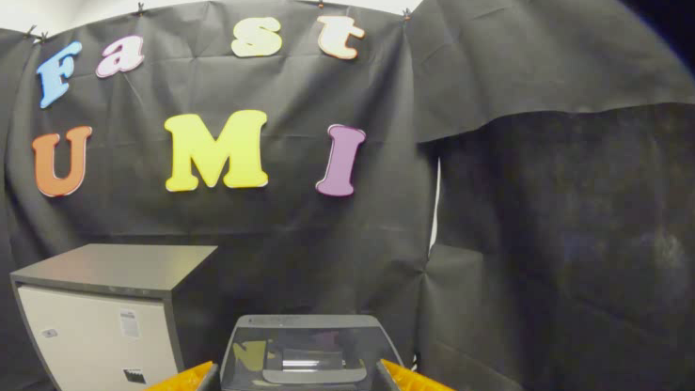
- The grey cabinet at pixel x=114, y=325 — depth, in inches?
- Roughly 13.4 inches.
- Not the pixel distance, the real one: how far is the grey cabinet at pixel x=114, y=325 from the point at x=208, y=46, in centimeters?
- Roughly 110.2 centimeters.
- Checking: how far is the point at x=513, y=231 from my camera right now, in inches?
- Roughly 29.2 inches.
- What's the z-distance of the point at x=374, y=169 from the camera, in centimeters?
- Roughly 112.7 centimeters.
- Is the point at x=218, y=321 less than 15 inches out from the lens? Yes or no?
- No.
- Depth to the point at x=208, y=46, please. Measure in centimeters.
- Roughly 93.7 centimeters.
